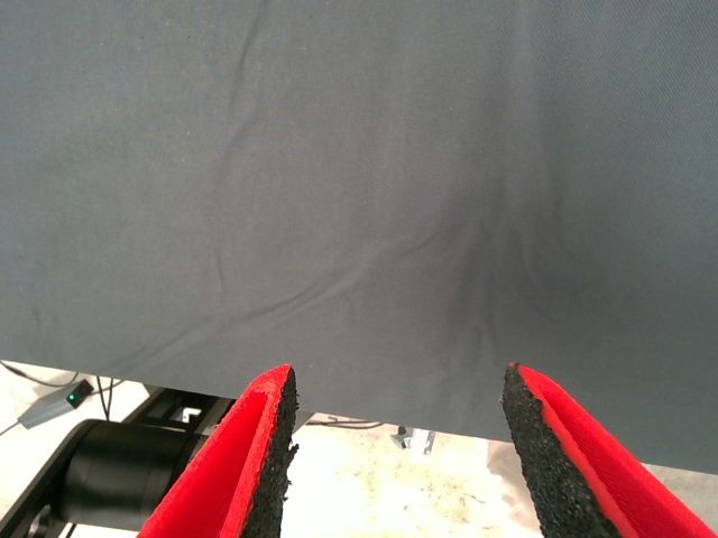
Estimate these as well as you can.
Query: Estimate the depth separation of pixel (86, 230) relative to pixel (287, 376).
Result: 0.161 m
Query: Can you tell how far pixel (91, 254) is from the camera?
Result: 0.257 m
Query: Tell me how far into the scene pixel (434, 257) sits, measured from the camera.
Result: 0.252 m
Query: How far from pixel (434, 257) is pixel (287, 376)?
Result: 0.175 m
